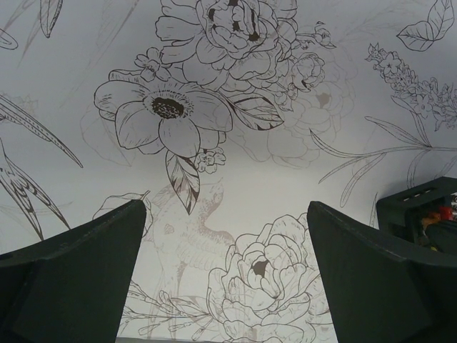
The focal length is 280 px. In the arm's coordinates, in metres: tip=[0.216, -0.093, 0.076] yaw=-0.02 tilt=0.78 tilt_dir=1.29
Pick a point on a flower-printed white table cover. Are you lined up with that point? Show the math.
Flower-printed white table cover: at (227, 113)
Going straight down, the gripper lands at: (197, 183)
Error right in the image ~ 0.024 m
Error up in the image ~ 0.054 m
Image right, in the arm's axes = (cos(yaw), sin(yaw)) = (cos(-0.02), sin(-0.02)) = (1.000, -0.020)
Image up, in the arm's axes = (-sin(yaw), cos(yaw)) = (0.020, 1.000)
Move = error right * image right + error up * image up = 0.024 * (1.000, -0.020) + 0.054 * (0.020, 1.000) = (0.025, 0.054) m
Target = tip + move = (0.216, -0.093) + (0.025, 0.054) = (0.241, -0.039) m
Length of the move = sqrt(0.025**2 + 0.054**2) = 0.060 m
Lined up (within 0.02 m)? 0.060 >= 0.02, so no
